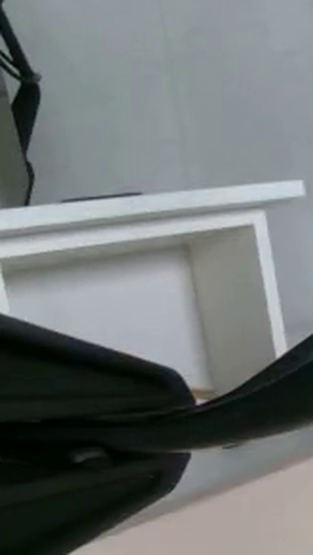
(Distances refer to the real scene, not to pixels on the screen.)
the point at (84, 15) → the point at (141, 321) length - 714mm
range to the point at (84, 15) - 1235mm
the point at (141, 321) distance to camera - 774mm
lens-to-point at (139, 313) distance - 776mm
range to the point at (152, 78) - 1288mm
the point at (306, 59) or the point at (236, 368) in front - the point at (236, 368)
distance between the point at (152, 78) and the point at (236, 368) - 724mm
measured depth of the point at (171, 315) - 798mm
